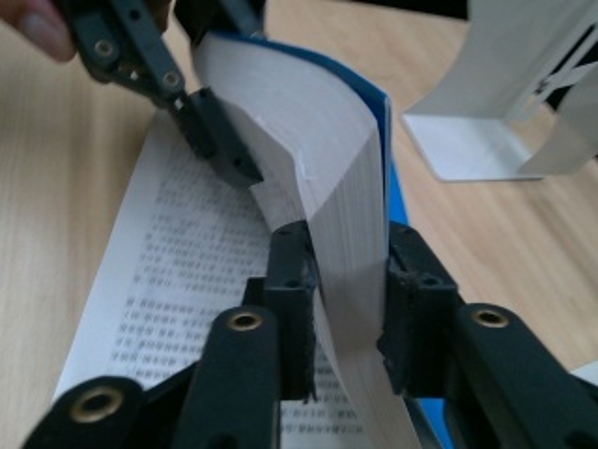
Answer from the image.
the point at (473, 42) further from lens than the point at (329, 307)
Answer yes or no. Yes
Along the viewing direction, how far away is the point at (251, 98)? ~14.5 cm
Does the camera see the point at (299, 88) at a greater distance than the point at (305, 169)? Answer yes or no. Yes
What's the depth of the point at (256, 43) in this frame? ~15.3 cm
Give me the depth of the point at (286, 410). ~20.0 cm
